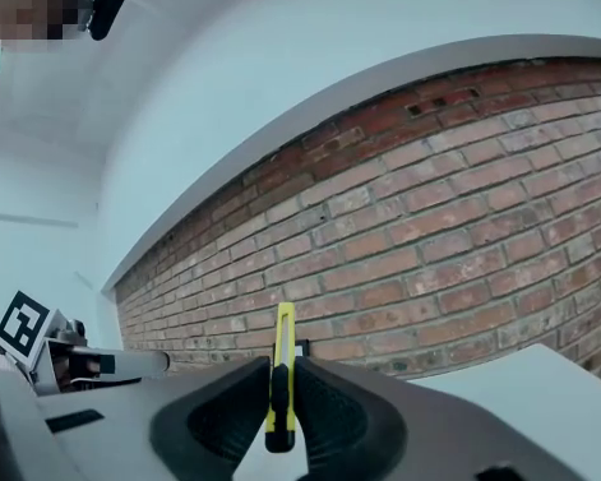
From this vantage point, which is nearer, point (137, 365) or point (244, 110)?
point (137, 365)

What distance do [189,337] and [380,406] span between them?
2.944 ft

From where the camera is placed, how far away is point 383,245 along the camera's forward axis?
0.428 meters

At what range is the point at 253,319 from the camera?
55.6 cm

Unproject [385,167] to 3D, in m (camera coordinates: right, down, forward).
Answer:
(0.209, -0.181, 0.451)

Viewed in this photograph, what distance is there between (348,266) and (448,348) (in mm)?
298

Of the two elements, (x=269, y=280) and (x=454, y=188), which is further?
(x=269, y=280)

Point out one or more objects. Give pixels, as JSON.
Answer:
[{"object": "knife", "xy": [282, 345]}]

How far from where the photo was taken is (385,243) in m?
0.427

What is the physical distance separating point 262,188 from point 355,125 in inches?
13.09

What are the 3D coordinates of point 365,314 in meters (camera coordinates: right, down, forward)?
(0.155, 0.170, 0.419)

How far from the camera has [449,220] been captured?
37.2 centimetres

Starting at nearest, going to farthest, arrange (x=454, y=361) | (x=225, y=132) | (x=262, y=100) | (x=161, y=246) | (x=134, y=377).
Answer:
1. (x=134, y=377)
2. (x=454, y=361)
3. (x=262, y=100)
4. (x=225, y=132)
5. (x=161, y=246)

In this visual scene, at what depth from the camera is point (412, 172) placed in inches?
16.58

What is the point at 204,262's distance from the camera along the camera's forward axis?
2.291ft

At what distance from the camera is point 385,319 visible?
0.397m

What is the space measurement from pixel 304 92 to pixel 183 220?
2.381 feet

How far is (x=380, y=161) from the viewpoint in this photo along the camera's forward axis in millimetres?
458
